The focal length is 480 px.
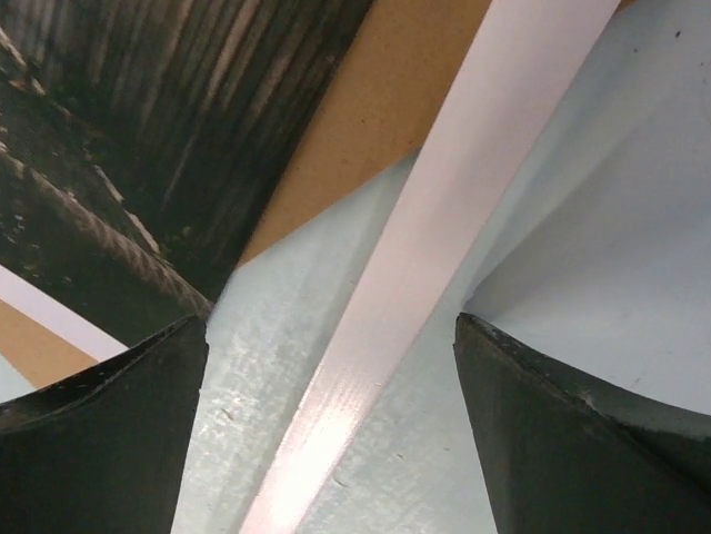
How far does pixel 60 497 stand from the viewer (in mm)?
68

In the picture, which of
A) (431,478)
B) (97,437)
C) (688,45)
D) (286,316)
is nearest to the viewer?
(97,437)

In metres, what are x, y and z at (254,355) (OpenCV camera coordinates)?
(-0.037, 0.032, 0.173)

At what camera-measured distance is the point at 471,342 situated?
136 mm

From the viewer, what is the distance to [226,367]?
0.180 metres

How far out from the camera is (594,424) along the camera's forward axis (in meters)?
0.073

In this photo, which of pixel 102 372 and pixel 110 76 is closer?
pixel 102 372

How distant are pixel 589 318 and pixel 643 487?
8.3cm

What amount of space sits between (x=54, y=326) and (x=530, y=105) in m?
0.193

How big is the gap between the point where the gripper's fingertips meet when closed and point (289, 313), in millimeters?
18

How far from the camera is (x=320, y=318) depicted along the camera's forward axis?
0.523ft

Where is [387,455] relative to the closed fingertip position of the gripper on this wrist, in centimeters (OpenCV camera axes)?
(2.0, 5.4, 3.4)

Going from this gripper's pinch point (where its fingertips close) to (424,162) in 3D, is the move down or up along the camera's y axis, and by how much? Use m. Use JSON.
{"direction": "up", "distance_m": 0.042}

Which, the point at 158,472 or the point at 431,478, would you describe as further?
the point at 431,478

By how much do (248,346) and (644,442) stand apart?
13.4cm

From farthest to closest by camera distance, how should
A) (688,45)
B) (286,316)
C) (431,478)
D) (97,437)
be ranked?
(431,478) → (286,316) → (688,45) → (97,437)

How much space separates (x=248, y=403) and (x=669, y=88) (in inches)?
6.52

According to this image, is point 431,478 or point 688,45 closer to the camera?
point 688,45

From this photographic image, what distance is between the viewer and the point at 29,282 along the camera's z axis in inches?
7.18

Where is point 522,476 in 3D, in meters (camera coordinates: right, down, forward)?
(0.035, 0.043, 0.100)

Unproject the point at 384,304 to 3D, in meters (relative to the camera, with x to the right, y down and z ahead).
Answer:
(0.008, 0.010, 0.134)

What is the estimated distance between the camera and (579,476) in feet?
0.255

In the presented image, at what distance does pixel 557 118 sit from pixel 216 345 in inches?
5.23

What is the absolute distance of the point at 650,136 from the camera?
0.378 ft

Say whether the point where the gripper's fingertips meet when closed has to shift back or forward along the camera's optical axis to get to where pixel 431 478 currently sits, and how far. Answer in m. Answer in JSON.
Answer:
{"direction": "forward", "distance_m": 0.034}

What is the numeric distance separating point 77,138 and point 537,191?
0.139 m

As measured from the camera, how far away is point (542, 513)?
0.091 meters
